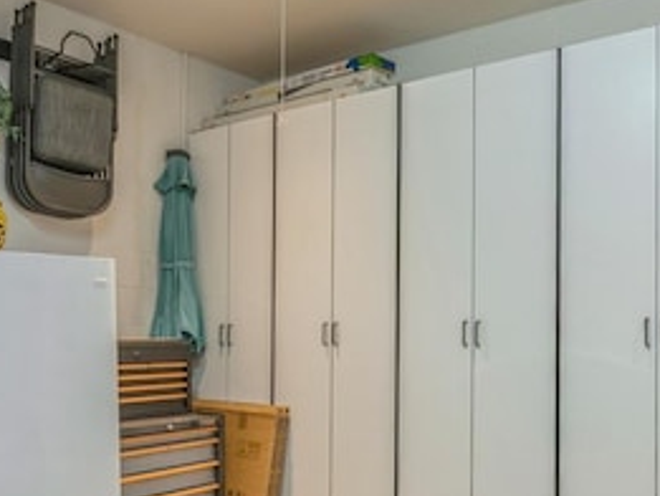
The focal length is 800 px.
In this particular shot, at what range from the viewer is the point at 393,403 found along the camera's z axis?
3.43 meters

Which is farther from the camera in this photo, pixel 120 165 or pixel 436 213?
pixel 120 165

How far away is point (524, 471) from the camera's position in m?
3.01

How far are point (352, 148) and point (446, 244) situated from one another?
0.67 metres

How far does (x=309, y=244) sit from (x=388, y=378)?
0.76 meters

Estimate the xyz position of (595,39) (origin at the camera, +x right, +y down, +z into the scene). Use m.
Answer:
(1.09, -0.84, 3.27)

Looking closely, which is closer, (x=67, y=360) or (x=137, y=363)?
(x=67, y=360)

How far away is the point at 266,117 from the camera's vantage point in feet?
13.3

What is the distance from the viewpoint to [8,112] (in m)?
3.56

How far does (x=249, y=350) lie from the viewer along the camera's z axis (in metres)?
3.99

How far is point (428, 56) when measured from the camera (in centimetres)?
418

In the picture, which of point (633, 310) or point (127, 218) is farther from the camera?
point (127, 218)

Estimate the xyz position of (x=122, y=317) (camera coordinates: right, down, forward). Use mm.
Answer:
(-1019, 362, 4125)

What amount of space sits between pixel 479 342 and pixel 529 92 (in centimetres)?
101

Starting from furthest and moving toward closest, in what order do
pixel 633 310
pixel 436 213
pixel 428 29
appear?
pixel 428 29
pixel 436 213
pixel 633 310

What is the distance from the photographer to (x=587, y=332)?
2898 mm

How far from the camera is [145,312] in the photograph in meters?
4.24

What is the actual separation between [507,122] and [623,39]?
53 cm

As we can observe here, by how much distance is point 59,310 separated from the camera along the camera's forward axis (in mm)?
2997

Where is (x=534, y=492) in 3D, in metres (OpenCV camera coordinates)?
(0.80, 0.95, 2.97)

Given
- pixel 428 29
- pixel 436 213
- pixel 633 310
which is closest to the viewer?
pixel 633 310

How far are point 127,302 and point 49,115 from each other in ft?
3.19

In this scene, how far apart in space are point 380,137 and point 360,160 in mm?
141
